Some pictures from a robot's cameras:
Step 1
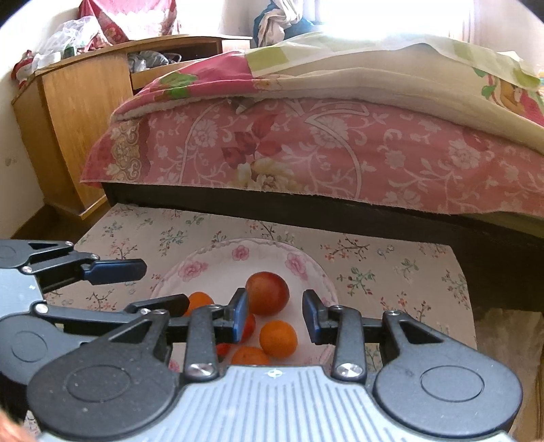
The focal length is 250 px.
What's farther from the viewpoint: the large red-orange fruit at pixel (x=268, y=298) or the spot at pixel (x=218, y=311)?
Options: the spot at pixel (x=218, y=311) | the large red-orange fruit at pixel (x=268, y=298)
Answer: the large red-orange fruit at pixel (x=268, y=298)
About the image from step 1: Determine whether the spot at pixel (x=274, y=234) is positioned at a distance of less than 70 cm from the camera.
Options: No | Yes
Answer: Yes
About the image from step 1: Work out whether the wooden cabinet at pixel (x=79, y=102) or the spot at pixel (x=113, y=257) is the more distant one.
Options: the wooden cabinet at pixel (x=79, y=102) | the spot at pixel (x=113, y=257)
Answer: the wooden cabinet at pixel (x=79, y=102)
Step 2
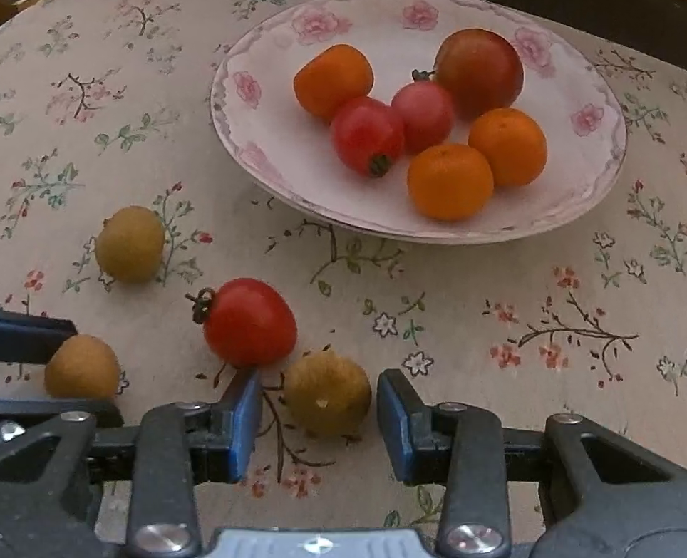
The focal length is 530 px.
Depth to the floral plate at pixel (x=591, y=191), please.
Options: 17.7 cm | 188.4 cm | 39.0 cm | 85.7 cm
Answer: 17.7 cm
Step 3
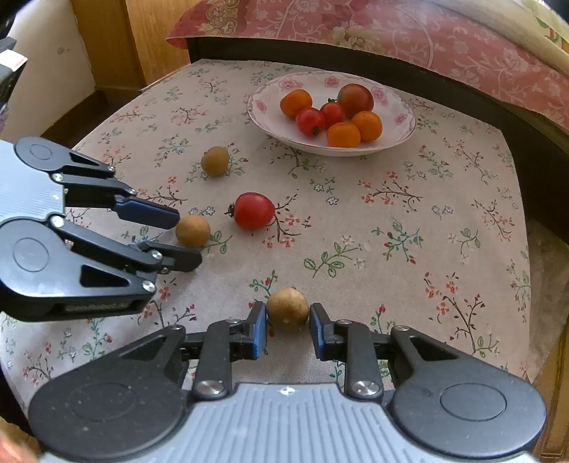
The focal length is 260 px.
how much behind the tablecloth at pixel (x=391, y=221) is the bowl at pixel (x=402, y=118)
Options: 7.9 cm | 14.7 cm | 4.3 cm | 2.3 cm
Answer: 4.3 cm
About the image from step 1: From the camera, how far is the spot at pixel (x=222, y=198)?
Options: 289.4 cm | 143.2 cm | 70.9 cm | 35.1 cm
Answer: 35.1 cm
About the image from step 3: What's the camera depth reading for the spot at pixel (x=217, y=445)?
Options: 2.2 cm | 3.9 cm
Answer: 3.9 cm
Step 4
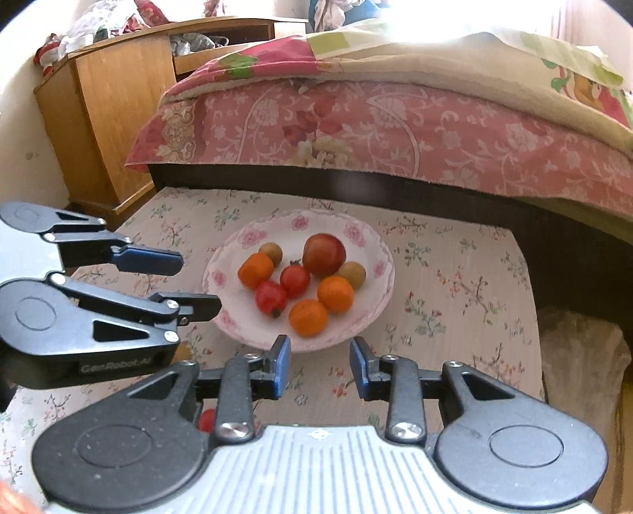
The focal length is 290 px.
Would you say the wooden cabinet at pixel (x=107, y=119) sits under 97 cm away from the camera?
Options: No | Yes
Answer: Yes
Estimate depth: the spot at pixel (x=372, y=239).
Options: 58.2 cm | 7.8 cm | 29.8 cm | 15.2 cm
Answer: 29.8 cm
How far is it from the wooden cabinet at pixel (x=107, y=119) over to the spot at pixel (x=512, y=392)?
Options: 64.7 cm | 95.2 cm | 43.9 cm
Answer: 95.2 cm
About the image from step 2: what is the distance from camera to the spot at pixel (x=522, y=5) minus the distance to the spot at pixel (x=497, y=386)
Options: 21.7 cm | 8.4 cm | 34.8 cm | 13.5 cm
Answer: 13.5 cm
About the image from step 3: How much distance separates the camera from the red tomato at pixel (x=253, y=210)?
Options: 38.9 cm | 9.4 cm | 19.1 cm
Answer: 19.1 cm
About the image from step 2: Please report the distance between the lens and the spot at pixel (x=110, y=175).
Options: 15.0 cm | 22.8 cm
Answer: 22.8 cm
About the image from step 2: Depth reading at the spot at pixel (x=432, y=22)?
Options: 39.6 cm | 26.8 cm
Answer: 26.8 cm
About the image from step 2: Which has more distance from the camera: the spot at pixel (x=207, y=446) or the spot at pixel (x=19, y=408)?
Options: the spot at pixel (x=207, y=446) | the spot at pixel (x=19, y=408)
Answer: the spot at pixel (x=19, y=408)
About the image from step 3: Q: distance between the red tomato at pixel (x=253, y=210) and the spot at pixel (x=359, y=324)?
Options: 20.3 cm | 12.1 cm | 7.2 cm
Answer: 12.1 cm
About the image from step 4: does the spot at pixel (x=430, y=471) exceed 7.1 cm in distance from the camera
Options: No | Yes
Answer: No
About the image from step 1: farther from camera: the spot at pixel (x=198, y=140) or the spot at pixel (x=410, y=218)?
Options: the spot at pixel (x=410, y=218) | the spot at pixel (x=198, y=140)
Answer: the spot at pixel (x=198, y=140)
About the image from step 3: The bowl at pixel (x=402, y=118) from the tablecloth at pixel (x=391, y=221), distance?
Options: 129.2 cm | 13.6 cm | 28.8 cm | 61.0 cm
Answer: 13.6 cm
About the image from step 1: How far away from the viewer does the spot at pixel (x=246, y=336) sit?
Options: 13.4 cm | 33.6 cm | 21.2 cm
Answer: 21.2 cm
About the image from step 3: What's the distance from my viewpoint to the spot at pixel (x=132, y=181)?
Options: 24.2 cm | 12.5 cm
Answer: 24.2 cm
